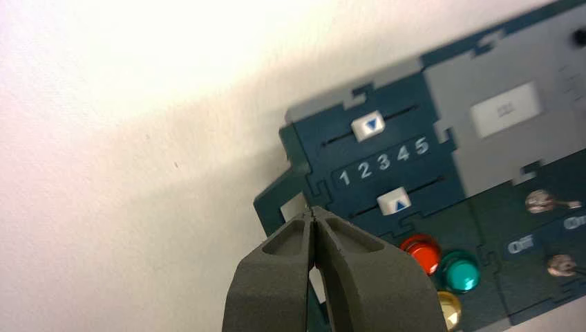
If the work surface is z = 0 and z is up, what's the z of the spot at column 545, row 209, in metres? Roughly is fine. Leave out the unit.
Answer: 0.09
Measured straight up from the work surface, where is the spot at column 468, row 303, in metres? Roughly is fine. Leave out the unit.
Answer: 0.09
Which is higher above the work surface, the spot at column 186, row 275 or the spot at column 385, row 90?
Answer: spot at column 385, row 90
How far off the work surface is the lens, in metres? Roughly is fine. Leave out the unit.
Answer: 0.30
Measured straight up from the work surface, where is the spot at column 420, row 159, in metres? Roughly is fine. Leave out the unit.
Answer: 0.09
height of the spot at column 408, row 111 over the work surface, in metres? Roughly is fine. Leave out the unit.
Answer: 0.09
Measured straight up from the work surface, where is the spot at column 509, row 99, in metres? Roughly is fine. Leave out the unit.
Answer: 0.09
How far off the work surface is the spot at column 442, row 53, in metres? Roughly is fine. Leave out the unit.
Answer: 0.09
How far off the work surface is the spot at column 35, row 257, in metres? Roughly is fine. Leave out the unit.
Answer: 0.00
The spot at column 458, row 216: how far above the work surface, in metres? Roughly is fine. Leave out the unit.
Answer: 0.09
